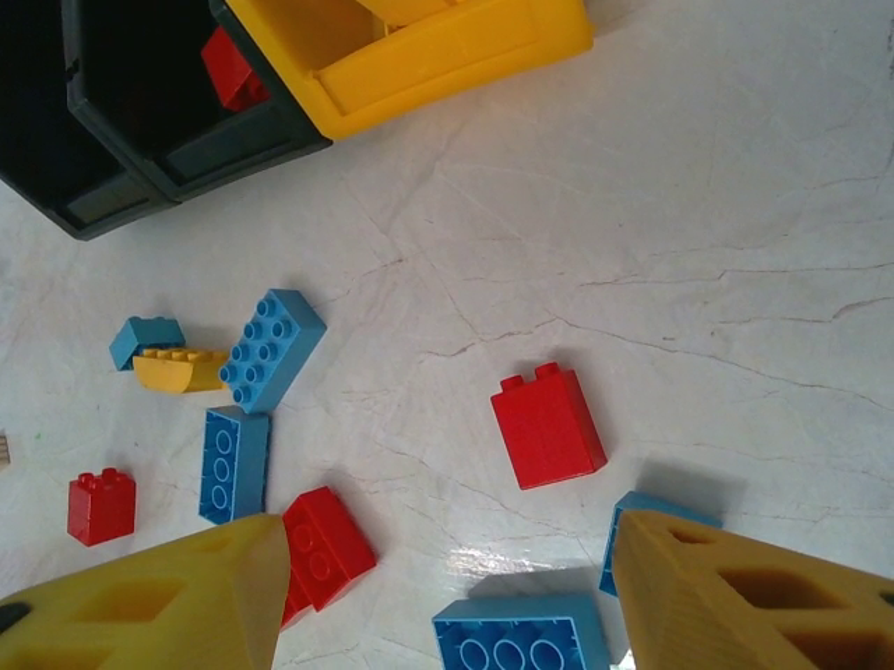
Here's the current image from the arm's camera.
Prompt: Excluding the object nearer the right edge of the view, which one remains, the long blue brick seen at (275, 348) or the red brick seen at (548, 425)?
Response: The long blue brick.

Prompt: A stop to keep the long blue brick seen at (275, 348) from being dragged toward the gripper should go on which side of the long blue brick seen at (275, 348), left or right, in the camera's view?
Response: Right.

